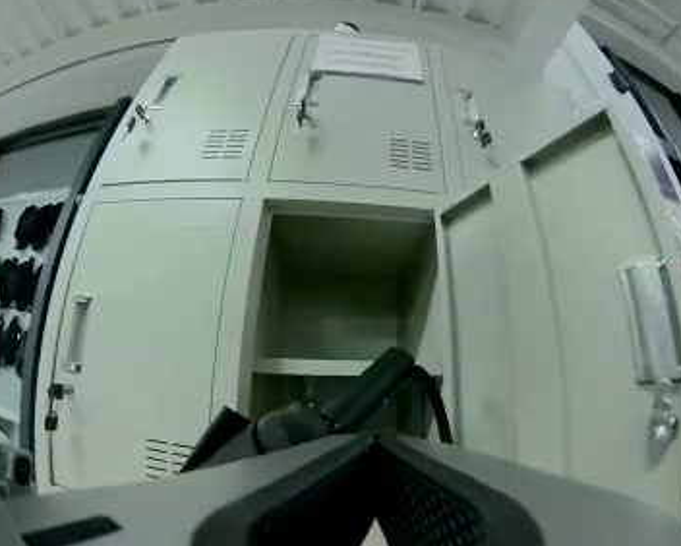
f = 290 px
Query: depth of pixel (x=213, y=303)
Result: 0.348 meters
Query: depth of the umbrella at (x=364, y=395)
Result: 0.206 meters
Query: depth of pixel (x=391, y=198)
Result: 0.399 meters
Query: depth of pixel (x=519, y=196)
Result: 0.269 meters
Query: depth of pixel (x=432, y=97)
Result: 0.481 meters
